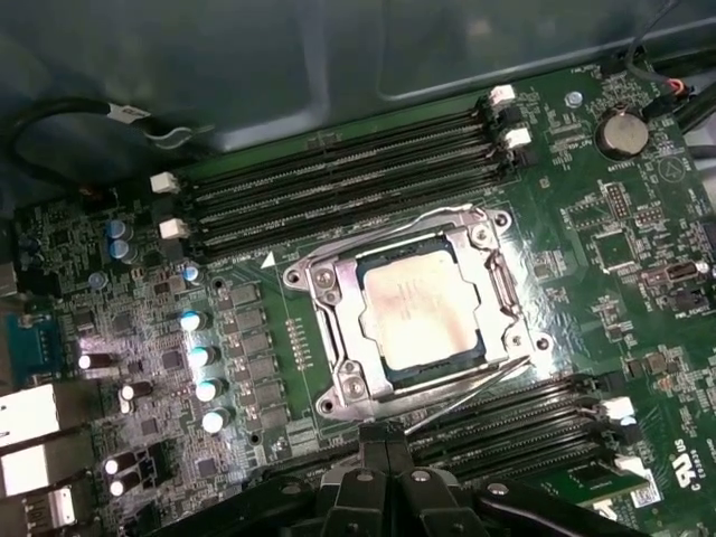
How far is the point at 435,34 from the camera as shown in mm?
162

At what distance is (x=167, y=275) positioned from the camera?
0.623 feet

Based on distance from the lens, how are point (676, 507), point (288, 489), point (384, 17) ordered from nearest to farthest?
point (288, 489) → point (384, 17) → point (676, 507)

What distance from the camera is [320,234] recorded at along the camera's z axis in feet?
0.637

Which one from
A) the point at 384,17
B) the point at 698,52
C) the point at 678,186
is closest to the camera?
the point at 384,17

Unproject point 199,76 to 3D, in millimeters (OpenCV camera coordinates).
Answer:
(-54, -68, 153)

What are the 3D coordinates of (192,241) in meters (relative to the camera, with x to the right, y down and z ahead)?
(-0.068, -0.013, 0.186)

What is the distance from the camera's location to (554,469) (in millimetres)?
174

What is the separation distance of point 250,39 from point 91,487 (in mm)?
178

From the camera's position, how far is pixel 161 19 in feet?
0.412

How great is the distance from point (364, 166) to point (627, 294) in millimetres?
128

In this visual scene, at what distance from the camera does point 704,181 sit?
0.216 metres

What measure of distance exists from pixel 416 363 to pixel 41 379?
0.152m

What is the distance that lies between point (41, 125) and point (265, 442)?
0.141 meters

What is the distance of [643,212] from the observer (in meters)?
0.198

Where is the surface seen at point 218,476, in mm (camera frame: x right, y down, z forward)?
(-55, 82, 178)

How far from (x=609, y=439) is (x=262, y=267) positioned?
15.4cm

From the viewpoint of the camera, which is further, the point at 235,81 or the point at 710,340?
the point at 710,340

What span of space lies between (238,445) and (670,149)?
0.763 ft

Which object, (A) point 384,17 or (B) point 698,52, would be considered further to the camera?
(B) point 698,52

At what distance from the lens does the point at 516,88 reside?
0.677ft

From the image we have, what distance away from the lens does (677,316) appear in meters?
0.190

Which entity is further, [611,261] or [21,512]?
[611,261]
